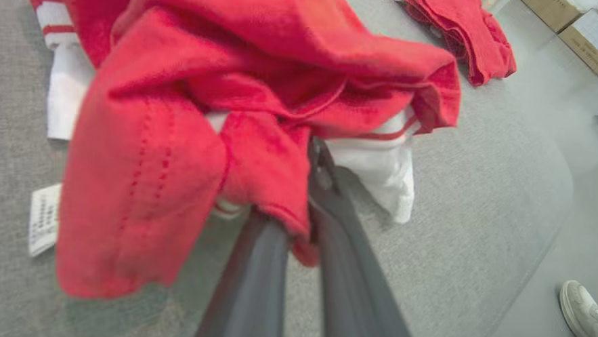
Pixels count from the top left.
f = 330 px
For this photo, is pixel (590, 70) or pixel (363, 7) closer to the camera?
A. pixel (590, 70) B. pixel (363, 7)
B
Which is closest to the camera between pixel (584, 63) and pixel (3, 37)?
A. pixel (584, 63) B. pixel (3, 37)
B
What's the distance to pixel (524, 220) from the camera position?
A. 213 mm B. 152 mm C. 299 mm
C
